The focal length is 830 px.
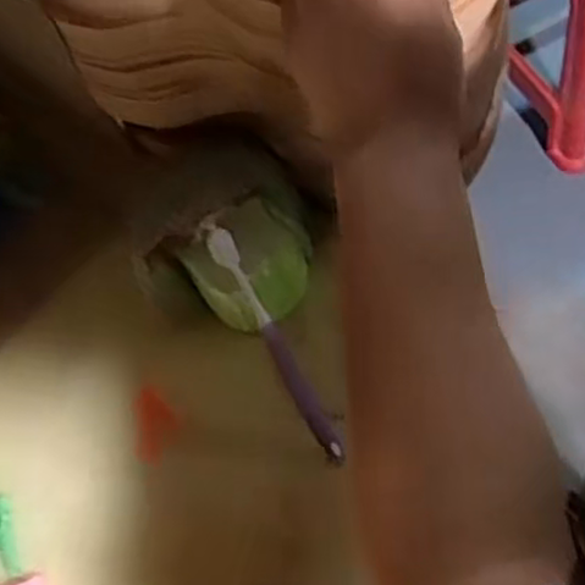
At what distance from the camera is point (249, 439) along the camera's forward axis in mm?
618

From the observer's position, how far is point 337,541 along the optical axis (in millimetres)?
595

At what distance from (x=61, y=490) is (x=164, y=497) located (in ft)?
0.241

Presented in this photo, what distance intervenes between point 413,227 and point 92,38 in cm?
30.5

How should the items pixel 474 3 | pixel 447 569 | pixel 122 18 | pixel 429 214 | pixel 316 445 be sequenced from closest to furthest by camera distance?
pixel 447 569, pixel 429 214, pixel 474 3, pixel 122 18, pixel 316 445

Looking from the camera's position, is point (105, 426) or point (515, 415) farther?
point (105, 426)

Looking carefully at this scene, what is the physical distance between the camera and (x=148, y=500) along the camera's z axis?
61.4cm

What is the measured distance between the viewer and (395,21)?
370 mm

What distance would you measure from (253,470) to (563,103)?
109.7cm

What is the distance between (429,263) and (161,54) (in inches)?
11.63

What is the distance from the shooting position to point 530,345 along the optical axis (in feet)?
4.838

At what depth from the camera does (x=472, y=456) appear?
29.9 cm

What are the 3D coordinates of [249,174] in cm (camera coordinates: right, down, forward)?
(-3.1, -8.6, 60.3)

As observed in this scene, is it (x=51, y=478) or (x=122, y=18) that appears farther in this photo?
(x=51, y=478)

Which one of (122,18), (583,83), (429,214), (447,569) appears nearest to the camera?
(447,569)

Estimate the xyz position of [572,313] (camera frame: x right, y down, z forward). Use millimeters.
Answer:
(509, 38, 1492)

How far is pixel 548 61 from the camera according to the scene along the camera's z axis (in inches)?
67.47

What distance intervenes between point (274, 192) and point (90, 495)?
0.248 meters

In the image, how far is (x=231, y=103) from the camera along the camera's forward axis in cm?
58.4

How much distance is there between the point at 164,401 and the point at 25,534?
0.127 meters

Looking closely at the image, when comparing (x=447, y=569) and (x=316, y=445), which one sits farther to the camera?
(x=316, y=445)

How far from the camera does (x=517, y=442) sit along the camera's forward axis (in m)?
0.304

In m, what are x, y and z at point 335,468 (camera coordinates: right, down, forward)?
(0.031, 0.123, 0.607)
